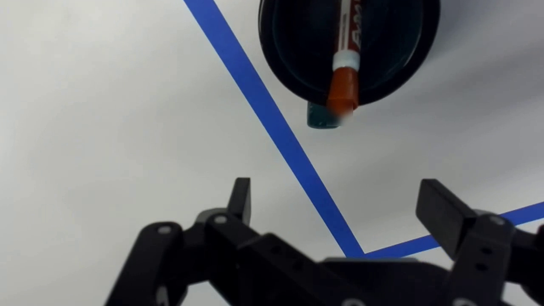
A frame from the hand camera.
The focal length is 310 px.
- Please tell me the depth of the marker located at (347, 59) as seen from the camera. Answer in a sentence.
- Seen from the camera, the marker located at (347, 59) lies at a depth of 19.2 cm.
- Which has the larger distance to the camera, the spot at pixel (515, 100) or the spot at pixel (41, 264)? Answer in a sentence.
- Between the spot at pixel (515, 100) and the spot at pixel (41, 264), the one lying at greater depth is the spot at pixel (41, 264).
- The spot at pixel (150, 63) — depth? Use a full sentence.
- The distance between the camera and the spot at pixel (150, 63) comes out to 29.8 cm.
- Okay, the spot at pixel (264, 161) versus the spot at pixel (404, 108): which one's closer to the camera? Answer in a sentence.
- Between the spot at pixel (404, 108) and the spot at pixel (264, 161), the nearer to the camera turns out to be the spot at pixel (404, 108).
